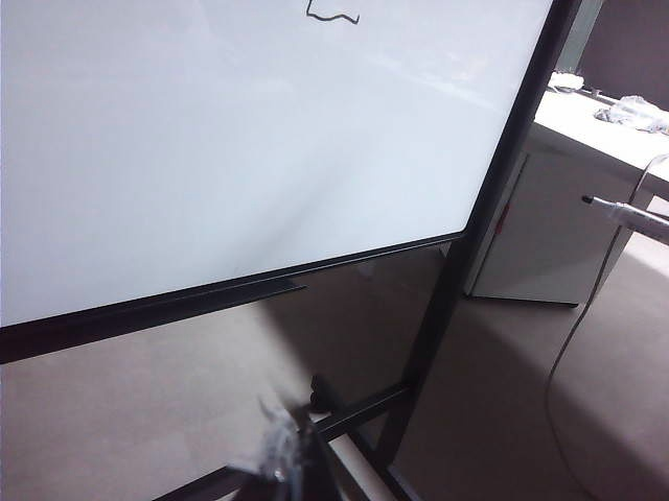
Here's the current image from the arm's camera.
In terms of distance to the camera, between point (649, 192) and point (48, 378) the larger belongs to point (48, 378).
As for point (92, 470) and point (172, 141), the farther away is point (92, 470).
Measured from the camera, the closer of point (578, 57) and point (119, 129) is point (119, 129).
The segment joining point (172, 141) and point (92, 470) has a length of 92 cm.
